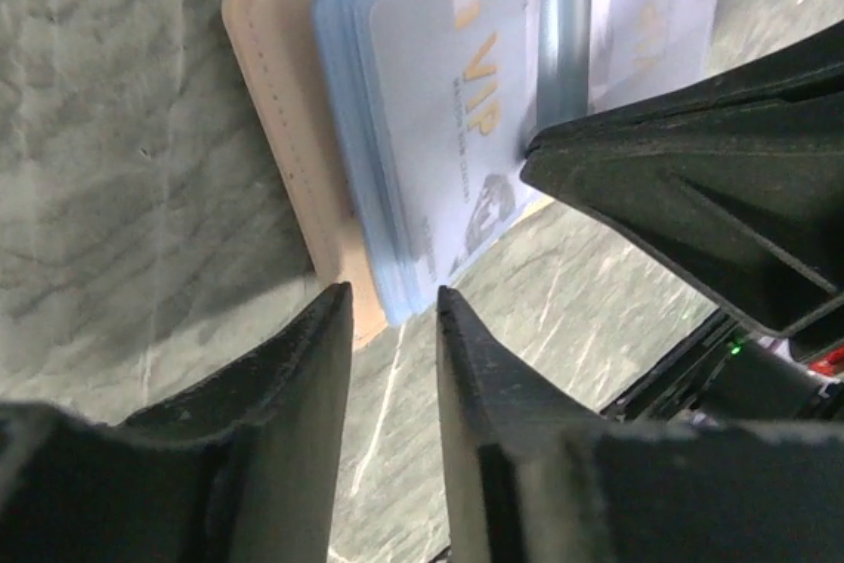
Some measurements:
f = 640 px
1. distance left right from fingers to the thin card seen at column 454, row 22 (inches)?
0.5 inches right
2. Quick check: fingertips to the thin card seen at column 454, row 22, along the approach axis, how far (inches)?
1.4 inches
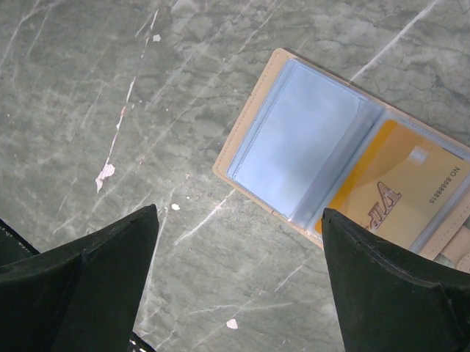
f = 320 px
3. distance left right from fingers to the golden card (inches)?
4.0 inches right
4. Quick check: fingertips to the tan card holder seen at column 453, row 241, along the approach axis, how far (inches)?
0.5 inches
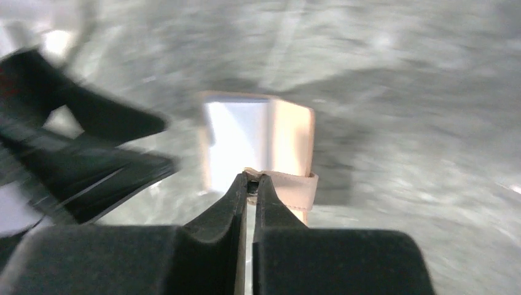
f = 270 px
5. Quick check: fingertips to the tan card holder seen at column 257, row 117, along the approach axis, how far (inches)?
3.3 inches
